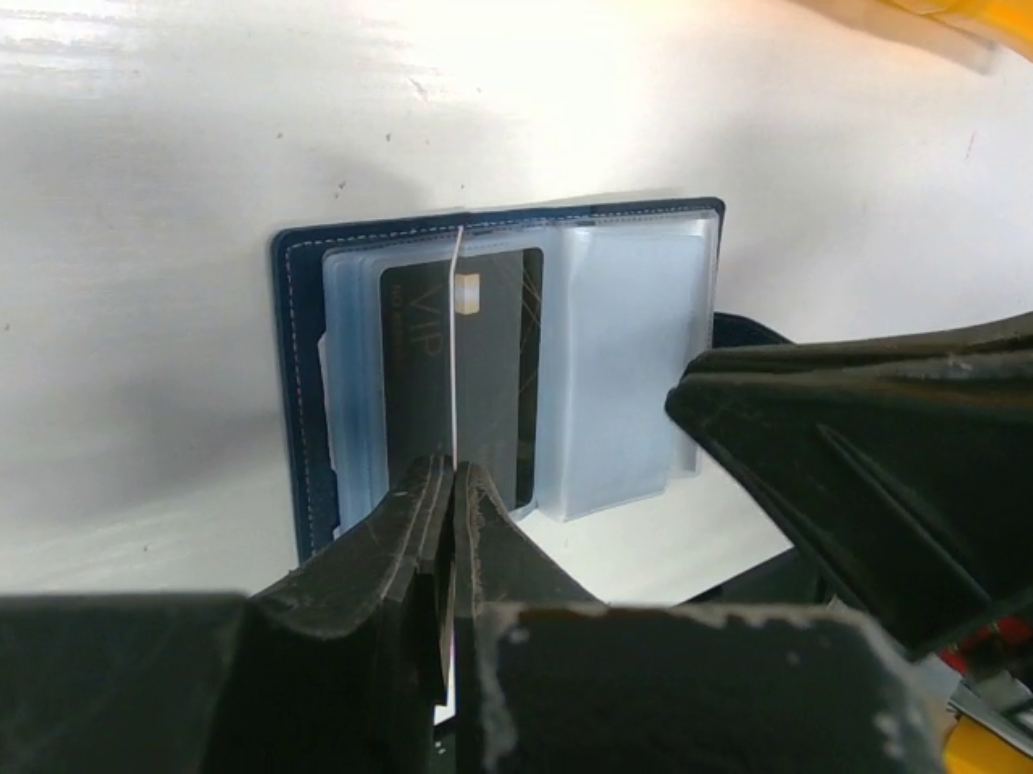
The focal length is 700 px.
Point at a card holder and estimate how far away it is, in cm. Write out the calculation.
Position in the image: (575, 299)
Edge pixels: (494, 213), (523, 511)
Size in pixels = √((523 − 494)² + (511 − 213)²) = 299 px
Actual size ≈ 9.7 cm
Distance from the camera = focal length × actual size / size in pixels = 700 × 9.7 / 299 = 22.7 cm
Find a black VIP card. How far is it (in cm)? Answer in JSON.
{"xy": [499, 278], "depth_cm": 19.6}
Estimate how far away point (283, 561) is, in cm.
19.9
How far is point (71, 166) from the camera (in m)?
0.140
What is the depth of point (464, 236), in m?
0.192
